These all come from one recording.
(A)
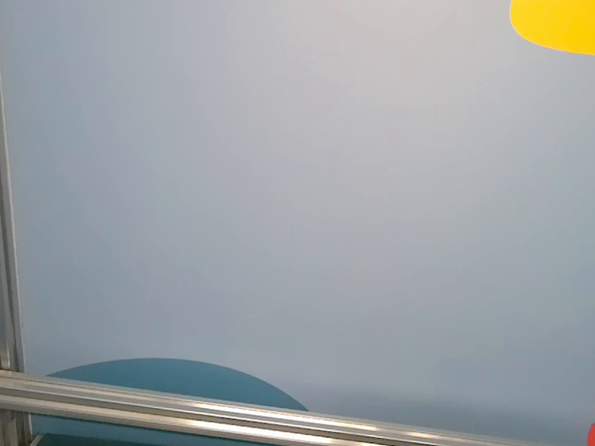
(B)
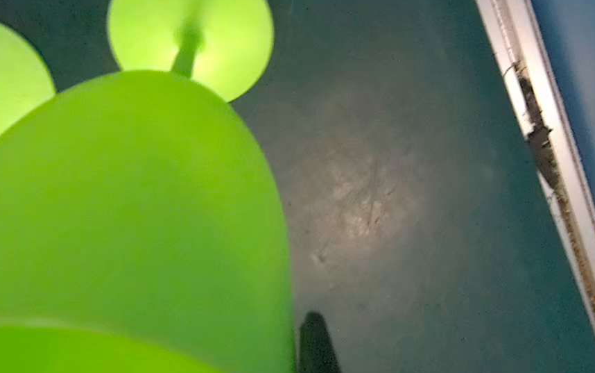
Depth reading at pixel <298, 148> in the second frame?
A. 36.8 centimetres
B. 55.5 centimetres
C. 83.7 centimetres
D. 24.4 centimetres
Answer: D. 24.4 centimetres
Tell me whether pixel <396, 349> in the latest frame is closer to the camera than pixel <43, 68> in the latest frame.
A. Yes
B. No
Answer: B. No
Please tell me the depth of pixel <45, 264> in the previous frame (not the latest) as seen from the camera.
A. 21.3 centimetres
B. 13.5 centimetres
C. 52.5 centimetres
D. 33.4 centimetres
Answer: C. 52.5 centimetres
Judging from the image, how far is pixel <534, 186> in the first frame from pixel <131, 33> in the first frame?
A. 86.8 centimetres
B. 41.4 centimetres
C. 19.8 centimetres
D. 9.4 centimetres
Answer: B. 41.4 centimetres
